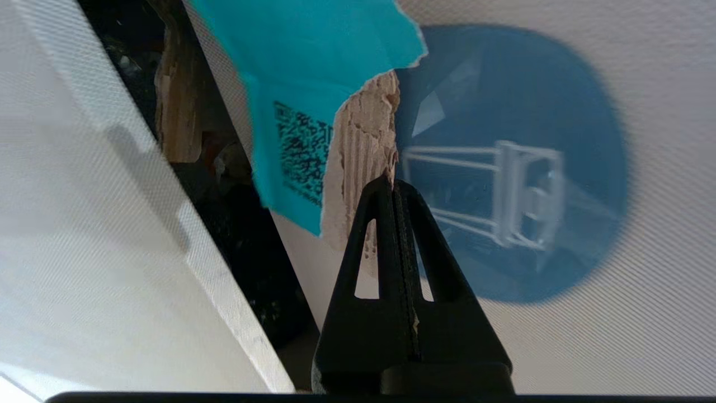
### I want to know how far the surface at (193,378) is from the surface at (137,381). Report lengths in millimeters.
about 63 millimetres

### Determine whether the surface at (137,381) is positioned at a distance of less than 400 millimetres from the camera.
yes

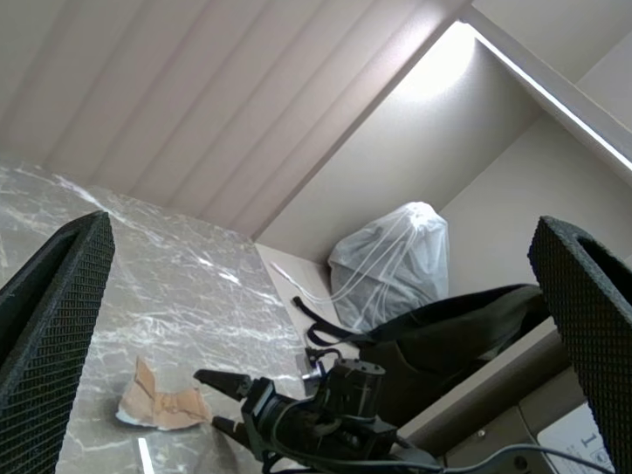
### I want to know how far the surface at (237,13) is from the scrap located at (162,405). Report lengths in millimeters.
about 528 millimetres

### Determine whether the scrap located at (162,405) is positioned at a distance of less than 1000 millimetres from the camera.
yes

